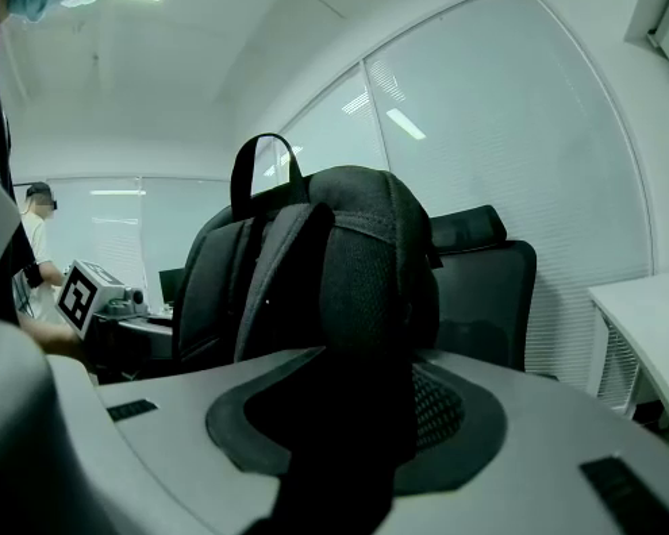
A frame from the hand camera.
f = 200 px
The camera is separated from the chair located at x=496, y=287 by 61.3 centimeters.
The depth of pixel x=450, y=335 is 72.3 centimeters.
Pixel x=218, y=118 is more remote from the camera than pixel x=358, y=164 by 120.8 centimeters.
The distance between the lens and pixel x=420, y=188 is 95.2 centimeters.
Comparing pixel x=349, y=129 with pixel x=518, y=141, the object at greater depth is pixel x=349, y=129.
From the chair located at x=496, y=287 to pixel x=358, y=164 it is 105.0 centimeters.
